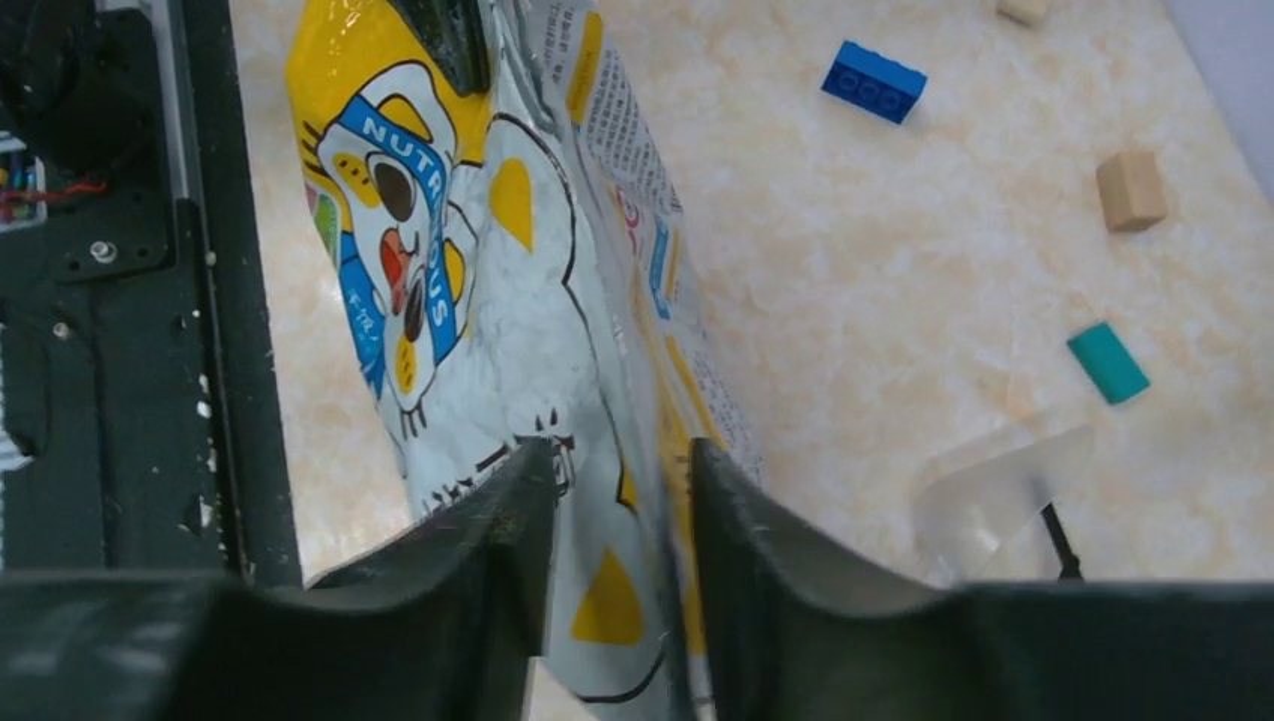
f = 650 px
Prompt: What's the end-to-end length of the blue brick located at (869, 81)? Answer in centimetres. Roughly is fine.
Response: About 6 centimeters.

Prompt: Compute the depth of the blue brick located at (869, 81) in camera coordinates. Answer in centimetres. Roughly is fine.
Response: 45 centimeters.

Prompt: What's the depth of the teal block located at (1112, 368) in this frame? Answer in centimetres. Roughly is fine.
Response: That's 42 centimeters.

